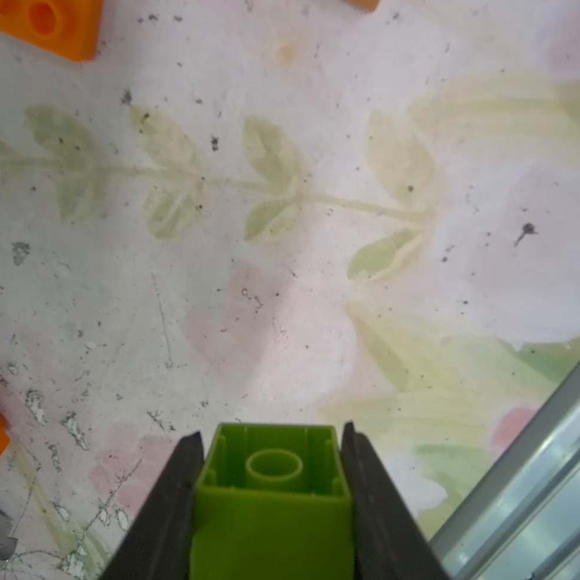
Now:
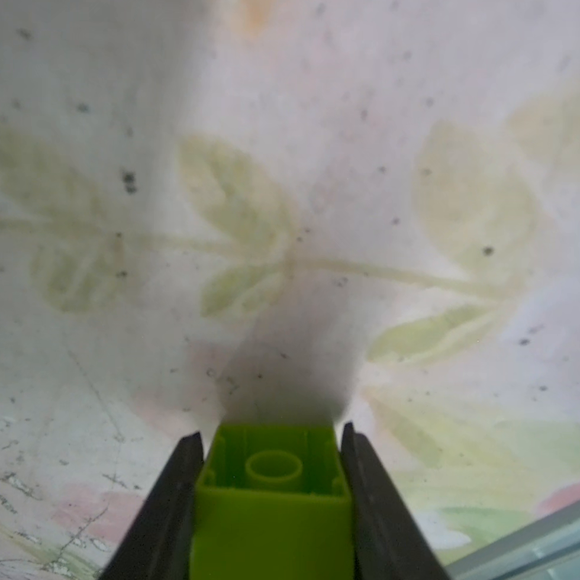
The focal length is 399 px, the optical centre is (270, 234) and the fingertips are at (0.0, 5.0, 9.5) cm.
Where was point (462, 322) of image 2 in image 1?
[404, 243]
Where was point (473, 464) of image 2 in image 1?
[432, 387]
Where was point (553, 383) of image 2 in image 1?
[470, 297]
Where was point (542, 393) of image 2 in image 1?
[466, 307]
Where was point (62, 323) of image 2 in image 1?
[153, 247]
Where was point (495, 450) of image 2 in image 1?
[446, 370]
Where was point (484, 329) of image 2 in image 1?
[418, 249]
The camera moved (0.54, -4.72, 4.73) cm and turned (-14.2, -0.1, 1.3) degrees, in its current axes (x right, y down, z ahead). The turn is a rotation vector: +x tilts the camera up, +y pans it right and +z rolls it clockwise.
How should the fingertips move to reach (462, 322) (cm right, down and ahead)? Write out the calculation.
Match in image 1: (404, 243)
Lens distortion: small
Corrected for the turn = (404, 243) rotated by (14.2, 0.1, -1.3) degrees = (407, 139)
Parallax in y = 139 - 322 = -183 px
Pixels from centre = 139 - 234 = -95 px
Depth = (focal length · move down - pixels from centre · move ahead) / parallax = (399 · (-4.72) - (-95) · 4.73) / (-183) = (-1883.28 - (-449.35)) / (-183) = -1433.93 / (-183) = 7.8 cm
Right of the camera = (x - centre x) · depth / focal length = (462 - 270) · 7.8 / 399 = 3.8 cm
Down from the camera = (y - centre y) · depth / focal length = (322 - 234) · 7.8 / 399 = 1.7 cm
Offset = (right, down, depth) - fingertips = (3.8, 1.7, 7.8) - (0.0, 5.0, 9.5) = (3.8, -3.3, -1.7) cm
Would closing now pinch that exact spot? no
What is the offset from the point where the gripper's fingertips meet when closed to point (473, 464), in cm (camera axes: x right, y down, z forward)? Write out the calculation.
Match in image 1: (432, 387)
Lens distortion: small
Corrected for the turn = (432, 387) rotated by (14.2, 0.1, -1.3) degrees = (425, 278)
Parallax in y = 278 - 464 = -186 px
Pixels from centre = 278 - 234 = 44 px
Depth = (focal length · move down - pixels from centre · move ahead) / parallax = (399 · (-4.72) - 44 · 4.73) / (-186) = (-1883.28 - 208.12) / (-186) = -2091.4 / (-186) = 11.2 cm
Right of the camera ≈ 5.7 cm
Down from the camera ≈ 6.1 cm
Offset = (right, down, depth) - fingertips = (5.7, 6.1, 11.2) - (0.0, 5.0, 9.5) = (5.7, 1.1, 1.7) cm
Would closing now pinch that exact spot? no
